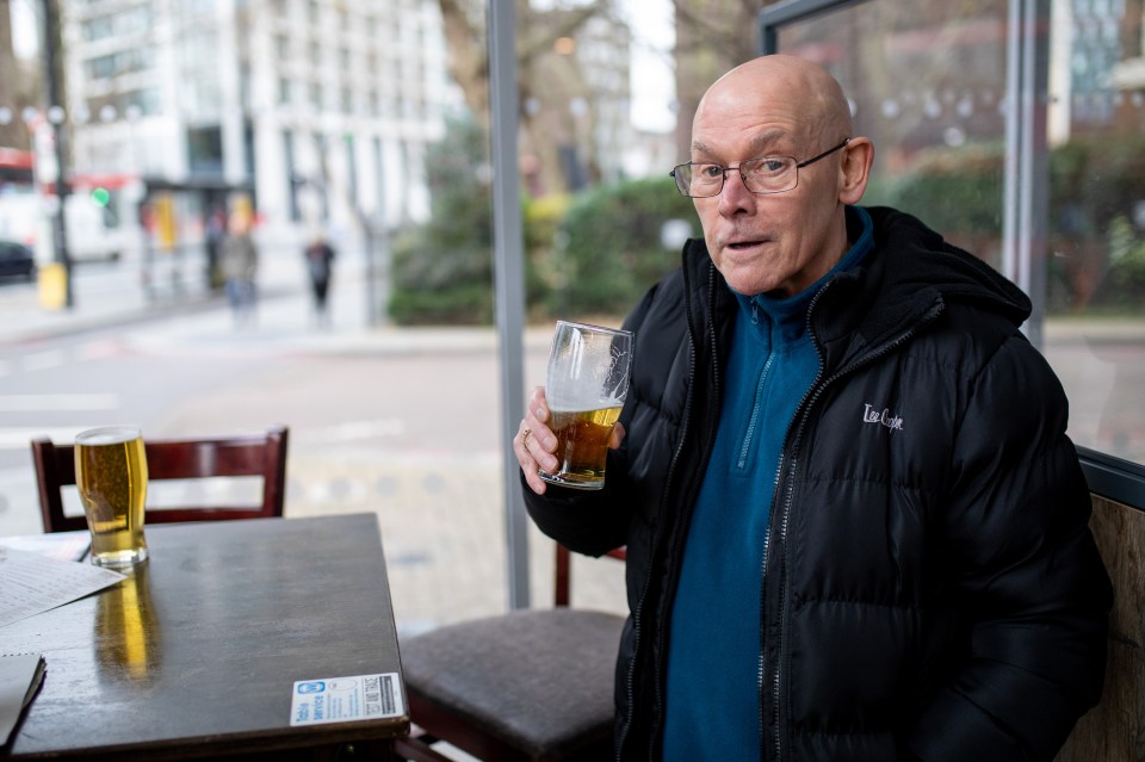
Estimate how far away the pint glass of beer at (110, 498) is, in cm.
165.4
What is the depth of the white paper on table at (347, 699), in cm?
116.7
